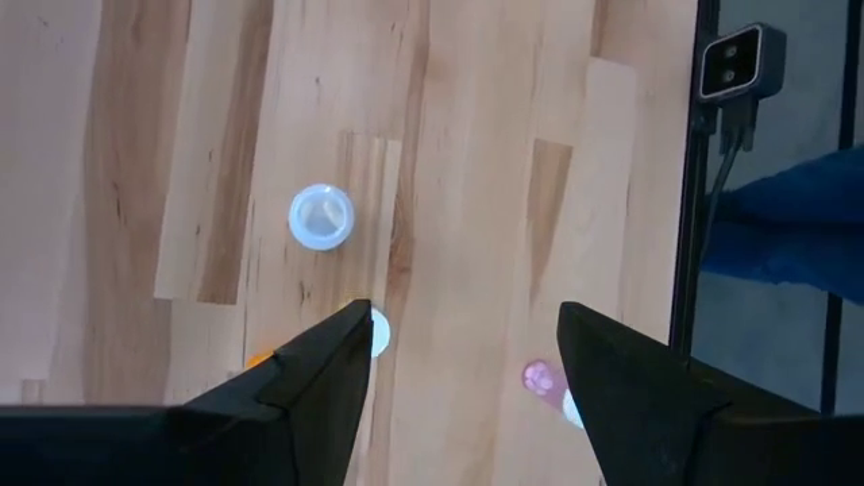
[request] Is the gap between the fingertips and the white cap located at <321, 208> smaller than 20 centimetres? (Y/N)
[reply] Y
